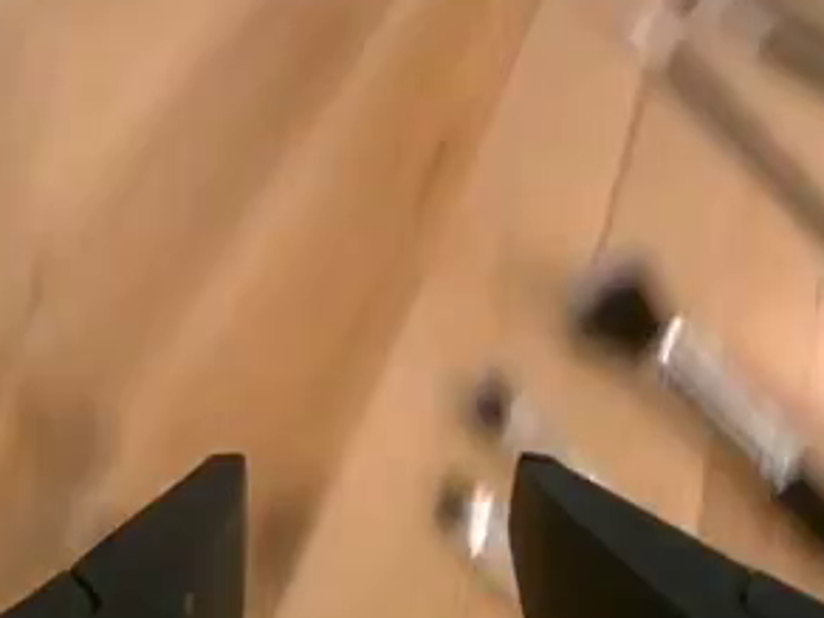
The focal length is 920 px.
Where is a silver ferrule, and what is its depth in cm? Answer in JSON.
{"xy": [687, 362], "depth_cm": 25.7}
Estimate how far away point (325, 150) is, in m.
0.252
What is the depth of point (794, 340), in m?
0.278
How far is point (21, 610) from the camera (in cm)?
6.7
